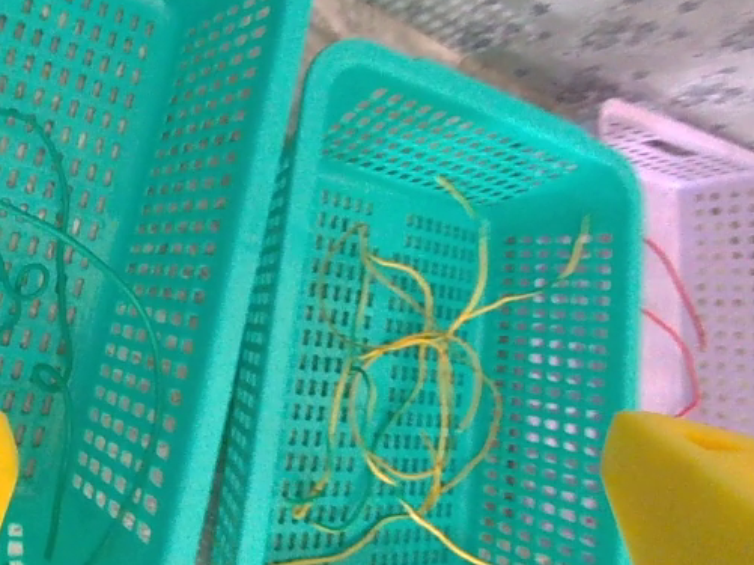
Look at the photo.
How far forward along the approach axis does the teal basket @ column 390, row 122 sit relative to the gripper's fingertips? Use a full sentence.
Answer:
The forward distance from the fingertips along the gripper's pointing direction to the teal basket @ column 390, row 122 is 263 mm.
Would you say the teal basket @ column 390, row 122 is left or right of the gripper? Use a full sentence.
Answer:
With respect to the fingers, the teal basket @ column 390, row 122 is located on the right.
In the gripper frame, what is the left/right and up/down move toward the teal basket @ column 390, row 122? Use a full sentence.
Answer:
Aligning the claw with the teal basket @ column 390, row 122 in gripper coordinates takes 48 mm right and 23 mm down.
